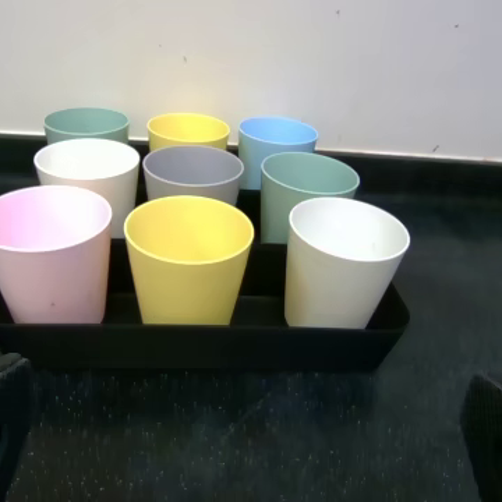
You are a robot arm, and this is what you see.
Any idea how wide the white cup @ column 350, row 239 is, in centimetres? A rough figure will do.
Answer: 6 centimetres
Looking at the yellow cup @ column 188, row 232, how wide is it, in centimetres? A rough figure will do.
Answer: 6 centimetres
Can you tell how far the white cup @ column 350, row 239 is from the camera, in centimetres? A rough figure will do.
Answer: 30 centimetres
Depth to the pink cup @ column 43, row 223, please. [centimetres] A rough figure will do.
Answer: 28 centimetres
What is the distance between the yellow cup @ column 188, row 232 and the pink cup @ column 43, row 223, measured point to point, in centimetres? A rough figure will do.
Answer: 9 centimetres
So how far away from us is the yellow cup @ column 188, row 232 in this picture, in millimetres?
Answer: 296 millimetres
